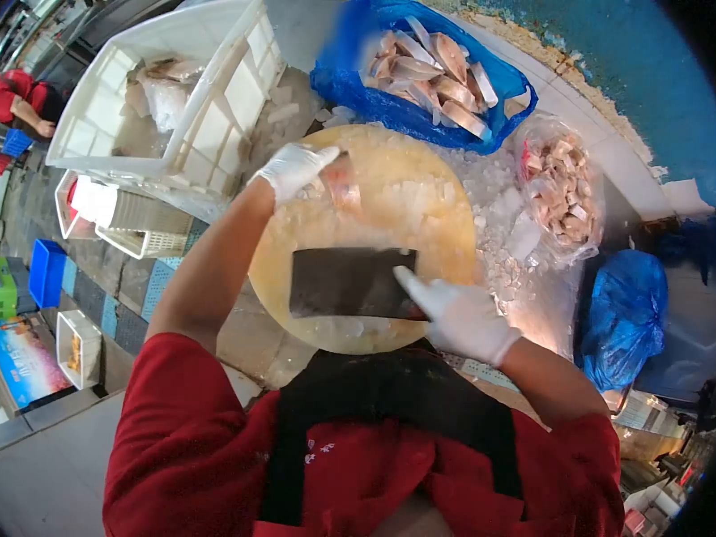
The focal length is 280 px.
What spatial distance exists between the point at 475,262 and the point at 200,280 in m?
0.444

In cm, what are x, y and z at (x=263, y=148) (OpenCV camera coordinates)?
(-18.5, -24.2, 49.0)

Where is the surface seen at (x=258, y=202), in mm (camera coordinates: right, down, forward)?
(-114, -77, 297)

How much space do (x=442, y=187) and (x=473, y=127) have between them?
0.155 meters

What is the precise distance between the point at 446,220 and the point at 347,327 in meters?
0.246

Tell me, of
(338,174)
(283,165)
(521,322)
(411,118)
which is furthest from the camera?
(521,322)

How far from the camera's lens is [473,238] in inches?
18.19

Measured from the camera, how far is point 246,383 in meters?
1.213

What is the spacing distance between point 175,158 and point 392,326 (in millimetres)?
415

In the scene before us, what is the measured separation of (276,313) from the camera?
0.449 metres

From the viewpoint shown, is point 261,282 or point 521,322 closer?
point 261,282

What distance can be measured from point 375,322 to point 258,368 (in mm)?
1049

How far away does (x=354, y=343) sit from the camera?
44.8 cm

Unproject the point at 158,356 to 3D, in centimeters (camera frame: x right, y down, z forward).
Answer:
(-16.8, 7.6, 18.0)

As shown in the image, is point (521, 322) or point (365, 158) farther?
point (521, 322)

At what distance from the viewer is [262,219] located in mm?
315

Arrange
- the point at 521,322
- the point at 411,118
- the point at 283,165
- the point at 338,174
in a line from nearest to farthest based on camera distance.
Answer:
the point at 283,165 → the point at 338,174 → the point at 411,118 → the point at 521,322

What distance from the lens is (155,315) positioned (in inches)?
8.58

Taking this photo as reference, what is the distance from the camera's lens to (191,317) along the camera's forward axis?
0.238m

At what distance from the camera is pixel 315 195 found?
1.312 ft

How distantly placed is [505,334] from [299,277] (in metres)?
0.315

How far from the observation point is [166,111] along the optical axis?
42.9 cm
